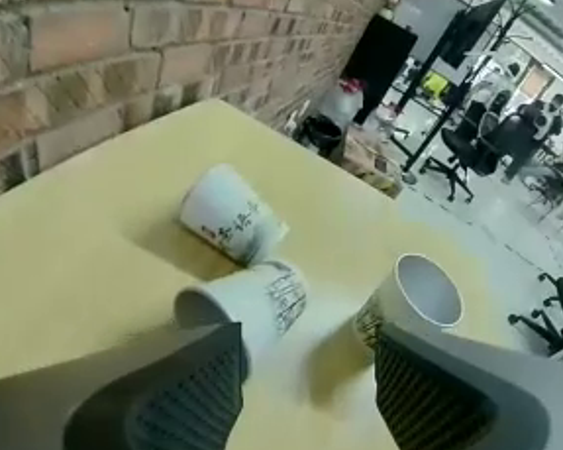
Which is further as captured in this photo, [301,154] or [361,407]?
[301,154]

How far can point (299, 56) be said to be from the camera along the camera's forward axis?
2.901 feet

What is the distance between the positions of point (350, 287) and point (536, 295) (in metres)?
2.723

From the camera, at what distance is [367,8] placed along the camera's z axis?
1496mm

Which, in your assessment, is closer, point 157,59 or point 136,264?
point 136,264

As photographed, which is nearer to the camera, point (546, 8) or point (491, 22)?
point (491, 22)

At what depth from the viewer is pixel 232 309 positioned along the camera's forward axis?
0.179m

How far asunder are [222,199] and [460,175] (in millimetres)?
3293

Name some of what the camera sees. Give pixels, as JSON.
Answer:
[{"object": "upright cup", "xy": [409, 297]}]

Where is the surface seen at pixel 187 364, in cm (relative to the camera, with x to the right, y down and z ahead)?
(-2.3, 3.5, 7.0)

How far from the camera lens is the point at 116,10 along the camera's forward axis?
8.85 inches

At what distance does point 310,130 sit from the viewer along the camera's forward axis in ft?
5.755

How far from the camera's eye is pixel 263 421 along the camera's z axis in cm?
20.4

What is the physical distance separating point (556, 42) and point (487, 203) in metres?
2.701

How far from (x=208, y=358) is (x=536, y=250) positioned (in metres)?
3.840

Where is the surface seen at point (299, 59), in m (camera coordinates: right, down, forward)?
(0.055, -0.559, 0.909)

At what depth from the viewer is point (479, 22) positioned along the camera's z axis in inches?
65.26

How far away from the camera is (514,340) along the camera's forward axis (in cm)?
154.3
